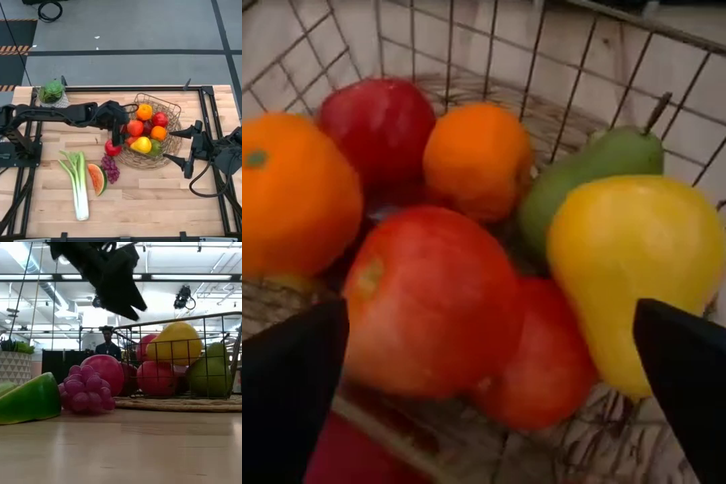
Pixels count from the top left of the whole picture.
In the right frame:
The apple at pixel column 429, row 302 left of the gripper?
Yes.
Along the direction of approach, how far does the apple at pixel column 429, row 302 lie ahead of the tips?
1.6 in.
